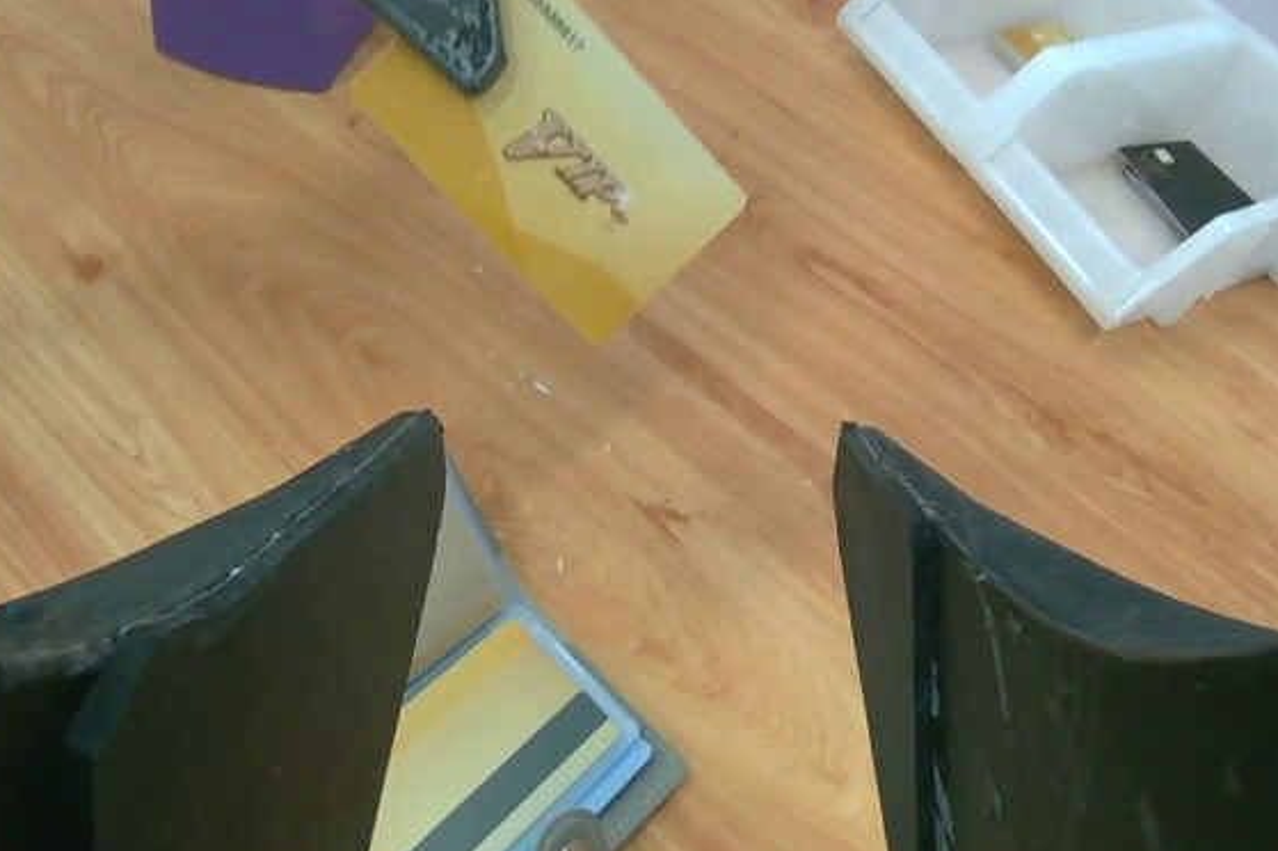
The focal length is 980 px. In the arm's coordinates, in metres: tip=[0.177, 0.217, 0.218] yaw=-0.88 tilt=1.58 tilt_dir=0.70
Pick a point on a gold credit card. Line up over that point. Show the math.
Gold credit card: pixel (586, 179)
Spot straight below the gripper: (561, 797)
Error right in the image ≈ -0.011 m (measured in the arm's xy plane; from this camera angle, the point appears right of the landing spot)
Error up in the image ≈ 0.096 m
Image right, in the arm's axes = (cos(yaw), sin(yaw)) = (cos(-0.88), sin(-0.88)) = (0.637, -0.771)
Image up, in the arm's axes = (-sin(yaw), cos(yaw)) = (0.771, 0.637)
Move = error right × image right + error up × image up = -0.011 × (0.637, -0.771) + 0.096 × (0.771, 0.637) = (0.067, 0.070) m
Goal = tip + move = (0.177, 0.217) + (0.067, 0.070) = (0.244, 0.287) m
Length of the move = √(0.067² + 0.070²) = 0.097 m
Lined up before moving (within 0.02 m)? 0.097 ≥ 0.02, so no
